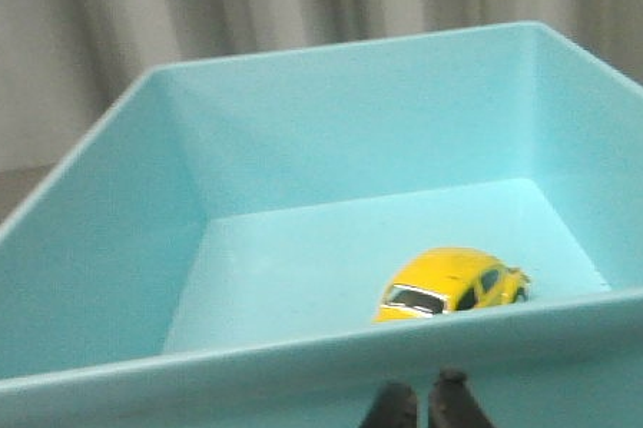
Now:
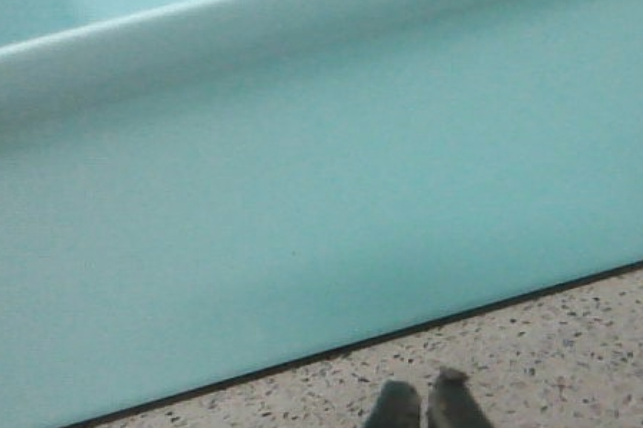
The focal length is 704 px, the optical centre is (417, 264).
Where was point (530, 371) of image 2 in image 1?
out of view
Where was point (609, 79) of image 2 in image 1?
out of view
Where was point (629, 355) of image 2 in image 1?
out of view
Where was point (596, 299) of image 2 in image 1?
out of view
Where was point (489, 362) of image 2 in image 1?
out of view
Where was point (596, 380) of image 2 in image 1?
out of view
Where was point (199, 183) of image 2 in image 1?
out of view
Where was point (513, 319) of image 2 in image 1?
out of view
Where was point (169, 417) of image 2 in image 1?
out of view
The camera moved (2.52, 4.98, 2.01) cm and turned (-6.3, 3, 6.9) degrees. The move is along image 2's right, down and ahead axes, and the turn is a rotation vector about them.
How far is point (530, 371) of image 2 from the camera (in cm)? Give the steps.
Same point in image 1: out of view, so can't triangulate
Depth ≈ 18.2 cm
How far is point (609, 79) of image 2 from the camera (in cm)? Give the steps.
Same point in image 1: out of view, so can't triangulate
Depth ≈ 16.4 cm
